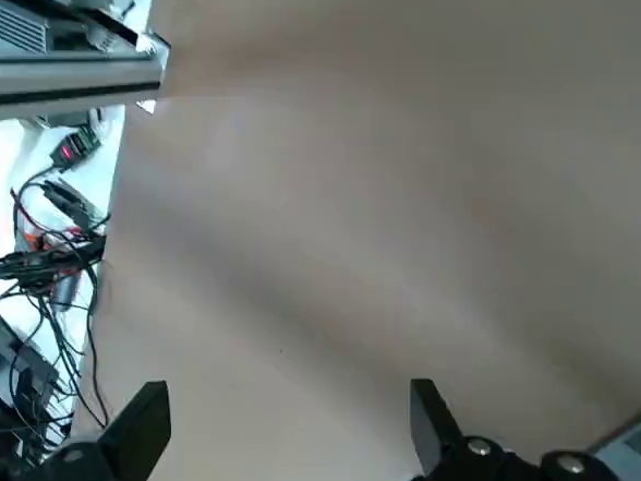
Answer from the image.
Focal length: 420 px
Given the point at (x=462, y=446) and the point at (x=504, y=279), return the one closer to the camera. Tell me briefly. The point at (x=462, y=446) is closest.
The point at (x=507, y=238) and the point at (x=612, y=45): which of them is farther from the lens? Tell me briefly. That's the point at (x=507, y=238).
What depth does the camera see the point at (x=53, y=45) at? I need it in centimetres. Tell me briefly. I'd say 44.1 cm.
